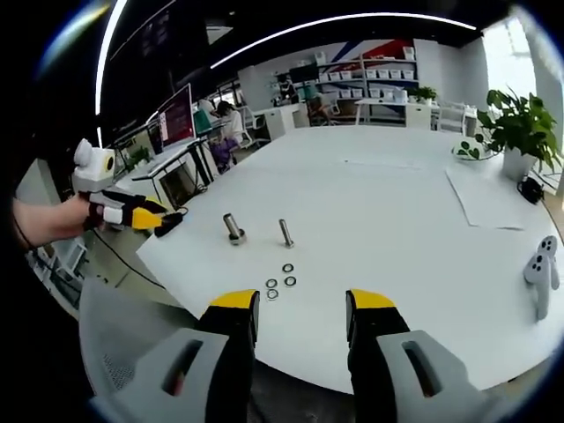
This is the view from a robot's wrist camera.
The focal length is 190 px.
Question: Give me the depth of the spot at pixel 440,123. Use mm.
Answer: Depth: 1934 millimetres.

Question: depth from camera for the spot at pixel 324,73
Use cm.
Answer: Looks like 431.3 centimetres.

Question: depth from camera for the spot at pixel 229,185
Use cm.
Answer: Maybe 62.9 centimetres.

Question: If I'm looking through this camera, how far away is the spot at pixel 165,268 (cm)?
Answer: Approximately 34.2 centimetres.

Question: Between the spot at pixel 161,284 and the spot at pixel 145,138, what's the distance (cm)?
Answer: ~565.5 centimetres

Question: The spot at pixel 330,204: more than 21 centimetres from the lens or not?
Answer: Yes.

